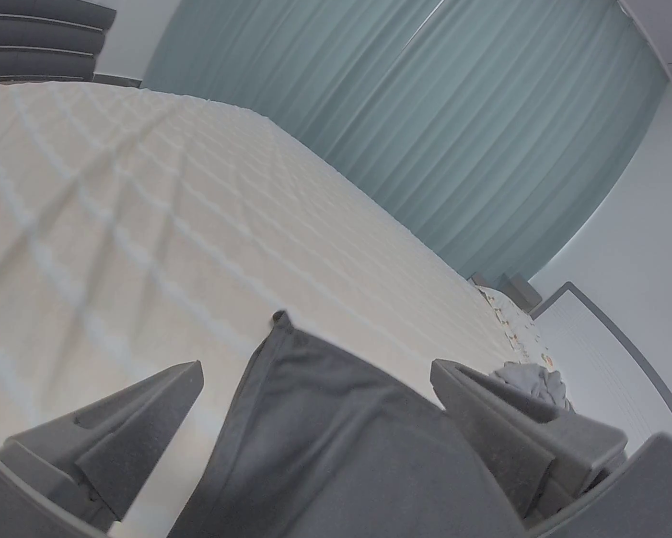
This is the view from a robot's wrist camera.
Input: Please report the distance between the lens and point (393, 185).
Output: Roughly 145.1 centimeters.
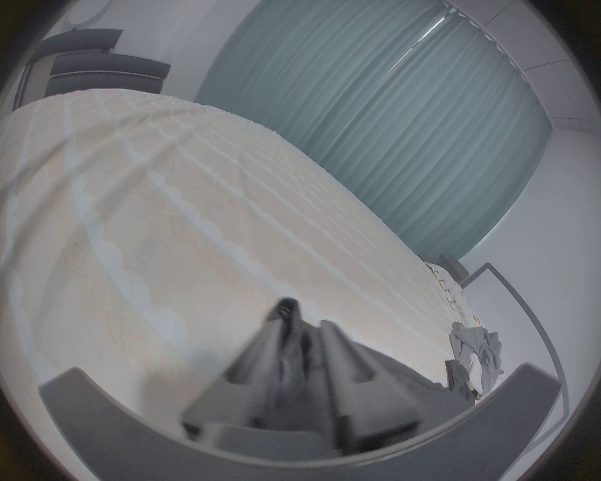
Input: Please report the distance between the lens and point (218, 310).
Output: Roughly 9.1 centimeters.
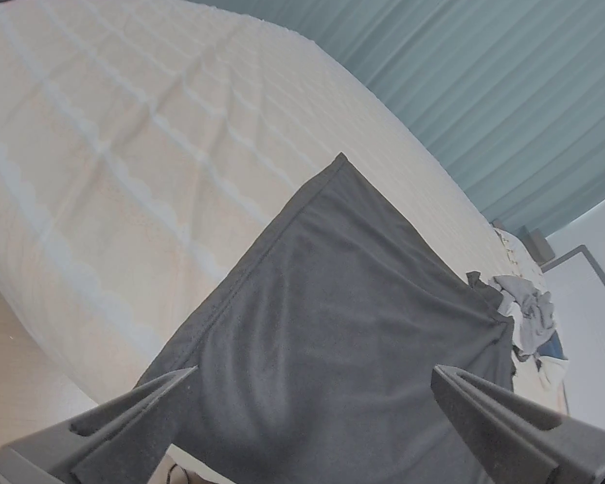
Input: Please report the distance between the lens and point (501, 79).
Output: Roughly 105.5 centimeters.
